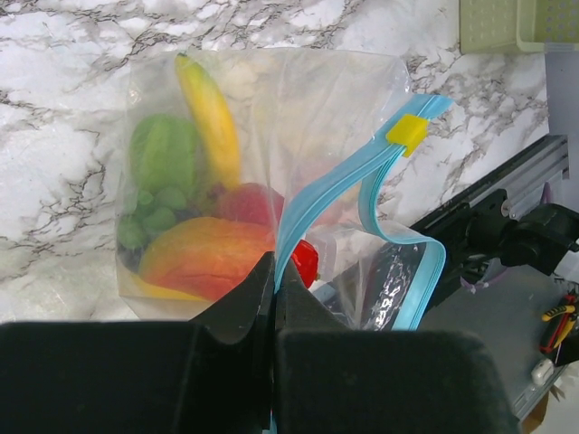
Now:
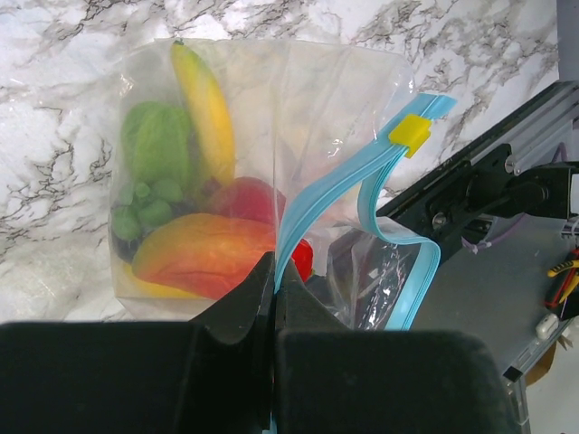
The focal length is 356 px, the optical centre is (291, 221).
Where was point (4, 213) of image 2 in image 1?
[33, 227]
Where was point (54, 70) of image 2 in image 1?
[97, 97]
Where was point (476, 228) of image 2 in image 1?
[473, 270]
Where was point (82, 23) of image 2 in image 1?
[127, 57]
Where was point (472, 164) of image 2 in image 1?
[471, 206]
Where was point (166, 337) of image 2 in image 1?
on the gripper
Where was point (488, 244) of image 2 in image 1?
[486, 284]
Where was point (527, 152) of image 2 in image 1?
[522, 198]
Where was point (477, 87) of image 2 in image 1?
[475, 135]
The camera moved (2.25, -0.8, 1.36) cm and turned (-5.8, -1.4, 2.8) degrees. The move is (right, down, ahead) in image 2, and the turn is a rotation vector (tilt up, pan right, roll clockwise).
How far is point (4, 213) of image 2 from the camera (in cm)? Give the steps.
In image 1: (33, 227)
Lens distortion: small
With the camera's turn undone = (33, 227) rotated by (5.8, 1.4, -2.8) degrees = (45, 203)
Shift in x = 45 - 4 = 41 px
Pixels from centre = 45 - 291 = -246 px
Depth = (focal length * move right - pixels from centre * move ahead) / shift = (356 * 2.25 - (-246) * 1.36) / 41 = (801 - (-334.56)) / 41 = 1135.56 / 41 = 27.7 cm
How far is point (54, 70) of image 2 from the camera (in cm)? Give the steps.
In image 1: (97, 97)
Lens distortion: small
With the camera's turn undone = (97, 97) rotated by (5.8, 1.4, -2.8) degrees = (94, 67)
Shift in x = 94 - 54 = 40 px
Pixels from centre = 94 - 291 = -197 px
Depth = (focal length * move right - pixels from centre * move ahead) / shift = (356 * 2.25 - (-197) * 1.36) / 40 = (801 - (-267.92)) / 40 = 1068.92 / 40 = 26.7 cm
